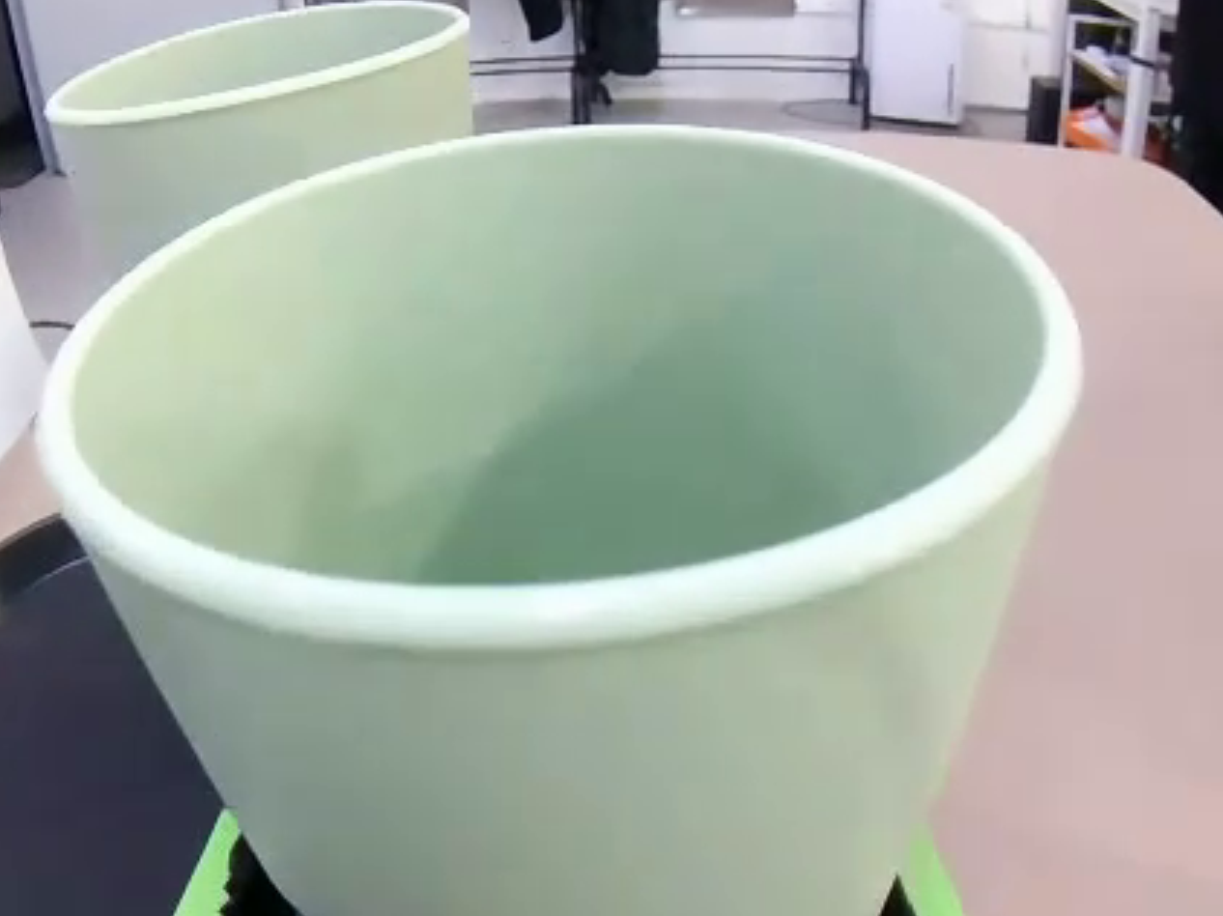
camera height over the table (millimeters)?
198 mm

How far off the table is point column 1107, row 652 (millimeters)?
0 mm

